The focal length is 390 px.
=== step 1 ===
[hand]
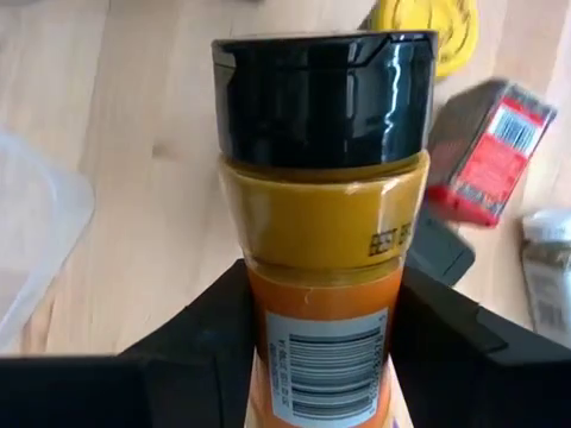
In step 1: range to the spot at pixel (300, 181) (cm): 7.0
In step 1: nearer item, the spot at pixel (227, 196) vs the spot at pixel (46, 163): spot at pixel (227, 196)
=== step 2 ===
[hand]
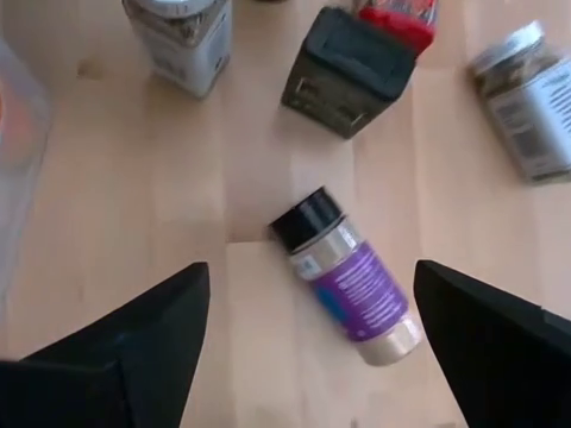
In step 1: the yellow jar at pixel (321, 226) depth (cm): 7.1
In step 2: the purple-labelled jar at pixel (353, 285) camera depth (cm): 22.8
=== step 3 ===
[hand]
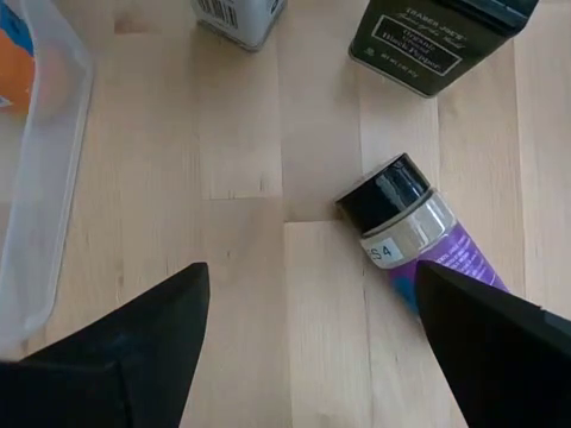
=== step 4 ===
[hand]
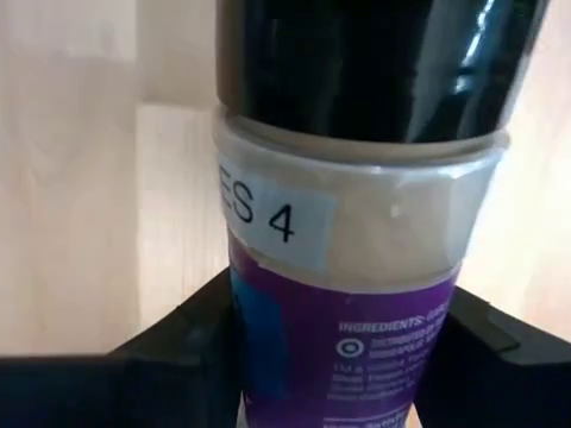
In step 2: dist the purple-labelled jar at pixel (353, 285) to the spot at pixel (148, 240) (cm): 13.6
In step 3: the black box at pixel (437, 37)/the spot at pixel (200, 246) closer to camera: black box at pixel (437, 37)
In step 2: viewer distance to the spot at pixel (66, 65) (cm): 25.4
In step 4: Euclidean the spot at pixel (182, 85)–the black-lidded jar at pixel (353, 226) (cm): 12.2
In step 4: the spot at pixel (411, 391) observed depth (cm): 7.5
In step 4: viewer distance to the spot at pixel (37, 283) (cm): 16.9
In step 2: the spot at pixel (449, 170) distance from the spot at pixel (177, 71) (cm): 20.3
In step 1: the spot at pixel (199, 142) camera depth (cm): 26.9
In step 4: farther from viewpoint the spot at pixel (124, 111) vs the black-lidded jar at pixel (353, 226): spot at pixel (124, 111)
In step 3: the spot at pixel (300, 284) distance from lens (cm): 22.4
